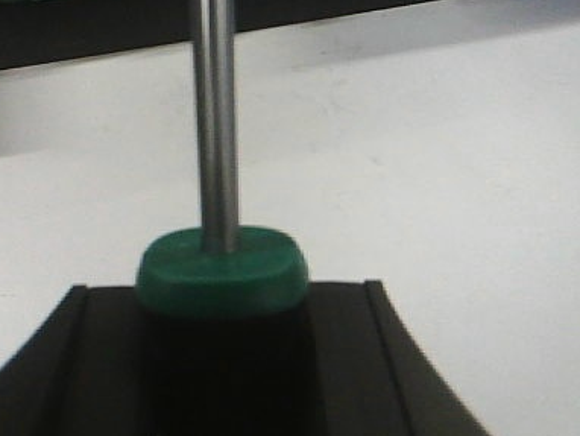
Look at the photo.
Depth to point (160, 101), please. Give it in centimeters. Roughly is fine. Around 62 cm.
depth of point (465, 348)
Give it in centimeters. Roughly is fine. The camera is 52 cm from point (465, 348).
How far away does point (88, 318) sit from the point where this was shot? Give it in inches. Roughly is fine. The camera is 4 in from point (88, 318).
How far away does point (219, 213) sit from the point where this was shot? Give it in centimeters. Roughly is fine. That's 11 cm.
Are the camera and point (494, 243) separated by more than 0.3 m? Yes
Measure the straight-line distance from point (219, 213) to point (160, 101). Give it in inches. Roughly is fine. Just about 21 in.
